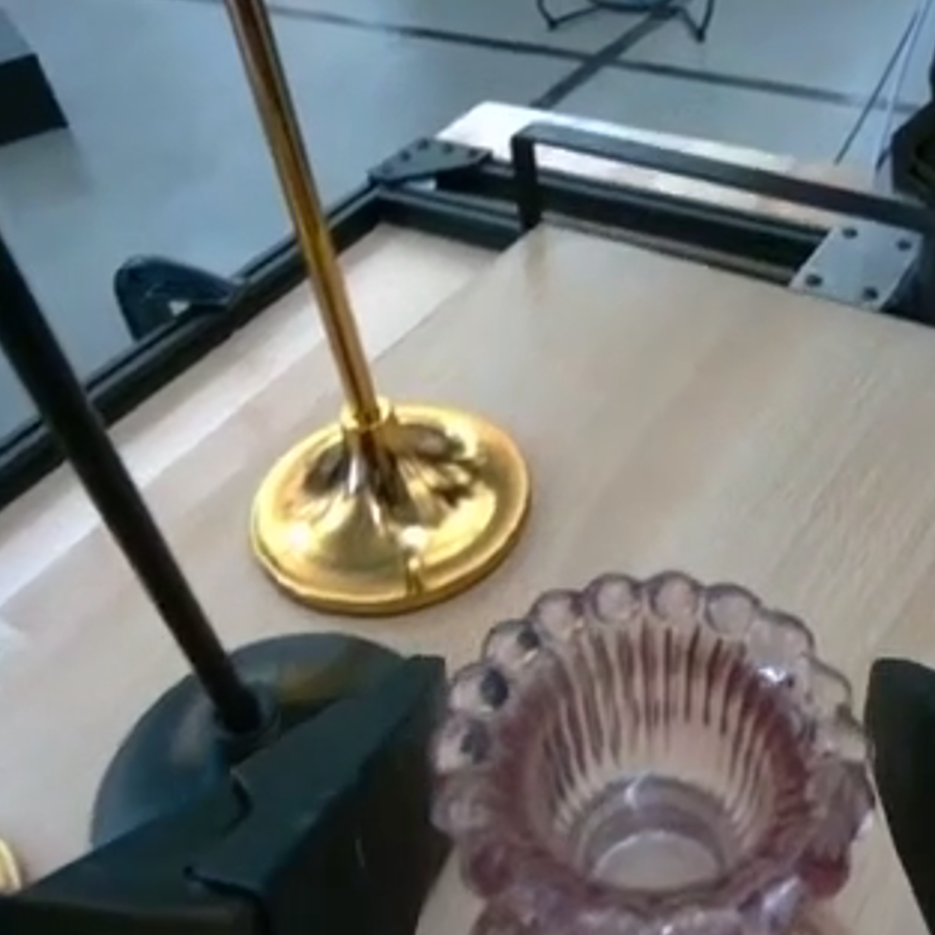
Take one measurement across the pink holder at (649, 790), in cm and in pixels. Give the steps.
Actual size ≈ 4.1 cm
Edges: (434, 814), (867, 814)
Size in the image = 867 - 434 = 433 px
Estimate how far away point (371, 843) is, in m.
0.079
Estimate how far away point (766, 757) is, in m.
0.098
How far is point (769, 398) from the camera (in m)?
0.254
